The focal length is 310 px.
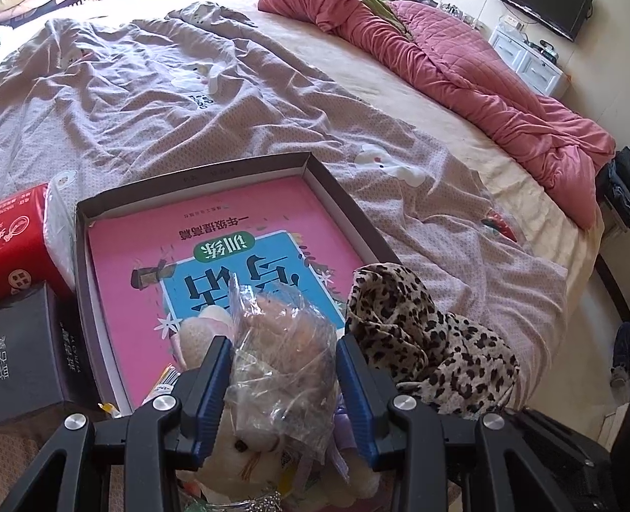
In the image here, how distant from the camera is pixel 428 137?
15.62 inches

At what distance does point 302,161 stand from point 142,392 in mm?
246

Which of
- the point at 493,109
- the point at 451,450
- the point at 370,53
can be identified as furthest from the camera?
the point at 370,53

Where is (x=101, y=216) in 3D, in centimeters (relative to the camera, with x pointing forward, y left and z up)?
(20.4, 17.1, 3.3)

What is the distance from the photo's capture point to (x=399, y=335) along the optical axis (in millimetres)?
130

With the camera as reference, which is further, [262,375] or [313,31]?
[313,31]

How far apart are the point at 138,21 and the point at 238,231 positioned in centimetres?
71.6

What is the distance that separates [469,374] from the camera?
128mm

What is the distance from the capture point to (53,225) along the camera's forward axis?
0.444 feet

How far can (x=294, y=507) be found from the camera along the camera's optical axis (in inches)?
5.05

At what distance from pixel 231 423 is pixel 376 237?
189mm

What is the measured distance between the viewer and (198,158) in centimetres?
28.0

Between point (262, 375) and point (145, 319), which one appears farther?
point (145, 319)

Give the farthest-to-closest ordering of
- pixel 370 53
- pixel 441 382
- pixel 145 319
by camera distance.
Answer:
1. pixel 370 53
2. pixel 145 319
3. pixel 441 382

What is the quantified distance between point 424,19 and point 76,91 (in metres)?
1.02

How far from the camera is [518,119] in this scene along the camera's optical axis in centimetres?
55.9

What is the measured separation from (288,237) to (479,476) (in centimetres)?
22.6

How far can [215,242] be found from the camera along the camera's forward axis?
23.5 cm

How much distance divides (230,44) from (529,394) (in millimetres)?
690

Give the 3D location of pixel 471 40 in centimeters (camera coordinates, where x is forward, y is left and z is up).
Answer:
(71.1, -51.8, 68.5)

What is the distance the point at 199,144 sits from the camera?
28.0cm

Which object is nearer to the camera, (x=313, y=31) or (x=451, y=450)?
(x=451, y=450)

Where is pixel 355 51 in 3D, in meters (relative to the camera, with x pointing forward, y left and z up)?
(0.710, -0.124, 0.564)
